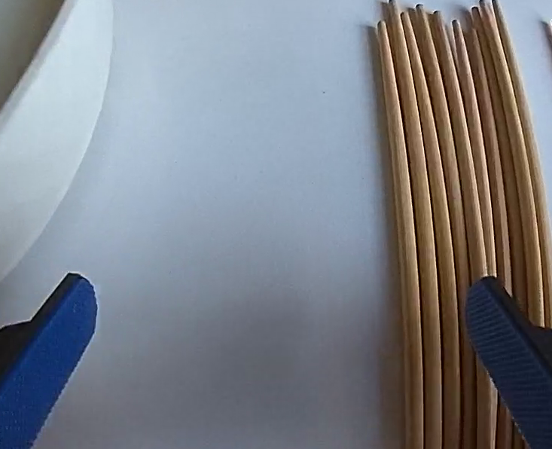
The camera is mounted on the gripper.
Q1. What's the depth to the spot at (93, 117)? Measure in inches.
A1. around 6.8 in

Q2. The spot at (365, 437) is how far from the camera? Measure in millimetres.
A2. around 159 mm

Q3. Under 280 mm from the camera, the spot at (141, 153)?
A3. yes

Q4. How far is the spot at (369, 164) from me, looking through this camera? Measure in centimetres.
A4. around 19.0 cm

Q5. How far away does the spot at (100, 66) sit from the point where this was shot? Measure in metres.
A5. around 0.163 m

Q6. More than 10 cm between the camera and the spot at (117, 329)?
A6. yes

